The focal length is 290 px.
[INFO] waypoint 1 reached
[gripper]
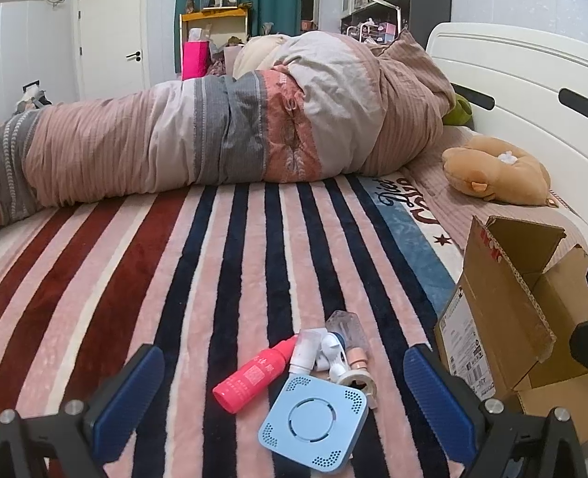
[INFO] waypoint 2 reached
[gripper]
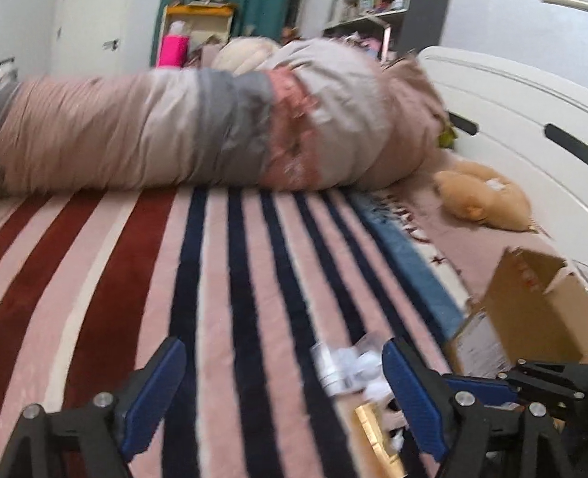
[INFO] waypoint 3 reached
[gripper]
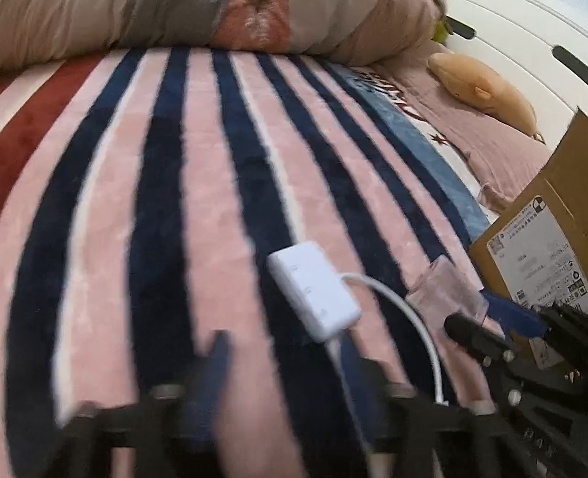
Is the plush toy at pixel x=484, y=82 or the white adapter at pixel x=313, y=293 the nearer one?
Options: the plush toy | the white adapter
the white adapter
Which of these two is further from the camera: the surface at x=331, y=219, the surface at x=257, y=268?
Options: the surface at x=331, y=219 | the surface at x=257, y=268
the surface at x=331, y=219
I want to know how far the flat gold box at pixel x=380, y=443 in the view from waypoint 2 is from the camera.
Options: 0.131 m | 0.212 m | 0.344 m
0.212 m
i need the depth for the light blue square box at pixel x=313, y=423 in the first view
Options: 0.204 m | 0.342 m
0.204 m
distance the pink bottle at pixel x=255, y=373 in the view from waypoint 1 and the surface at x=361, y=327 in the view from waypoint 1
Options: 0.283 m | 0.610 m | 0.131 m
0.131 m
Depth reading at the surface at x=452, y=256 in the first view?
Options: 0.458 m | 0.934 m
0.458 m
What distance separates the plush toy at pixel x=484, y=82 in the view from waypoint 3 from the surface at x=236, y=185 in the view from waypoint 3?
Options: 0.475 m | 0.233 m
0.475 m
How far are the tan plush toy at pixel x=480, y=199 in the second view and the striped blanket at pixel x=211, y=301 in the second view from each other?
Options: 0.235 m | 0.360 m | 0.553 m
0.553 m
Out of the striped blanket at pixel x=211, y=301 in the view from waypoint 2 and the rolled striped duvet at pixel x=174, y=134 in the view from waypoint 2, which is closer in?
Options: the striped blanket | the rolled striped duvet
the striped blanket
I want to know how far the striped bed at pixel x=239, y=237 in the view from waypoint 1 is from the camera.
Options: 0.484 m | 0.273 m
0.484 m
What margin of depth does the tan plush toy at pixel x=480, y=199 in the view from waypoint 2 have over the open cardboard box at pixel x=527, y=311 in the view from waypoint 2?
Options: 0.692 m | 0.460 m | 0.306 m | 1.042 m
0.306 m
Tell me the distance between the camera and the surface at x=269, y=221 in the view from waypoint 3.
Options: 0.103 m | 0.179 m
0.179 m
